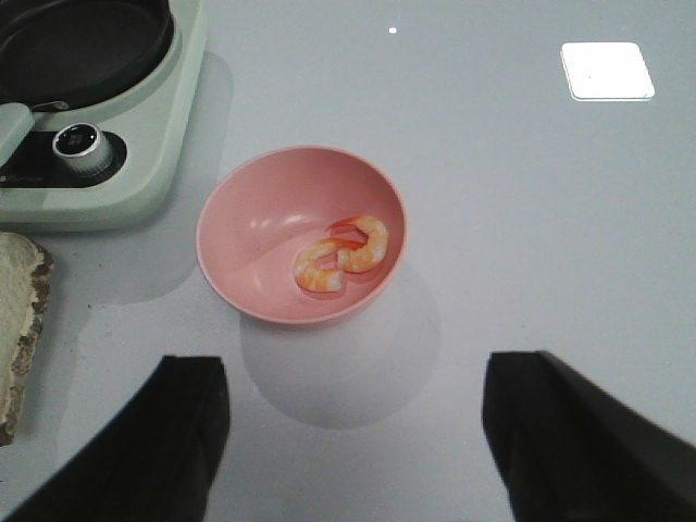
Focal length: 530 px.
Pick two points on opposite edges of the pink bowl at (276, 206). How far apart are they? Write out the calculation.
Real span ≈ 13.1 cm
Edges: (197, 235), (406, 235)
Span in pixels = 406 - 197 = 209 px
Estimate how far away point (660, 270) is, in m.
0.377
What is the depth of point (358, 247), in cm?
37.2
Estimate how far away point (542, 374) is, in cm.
10.0
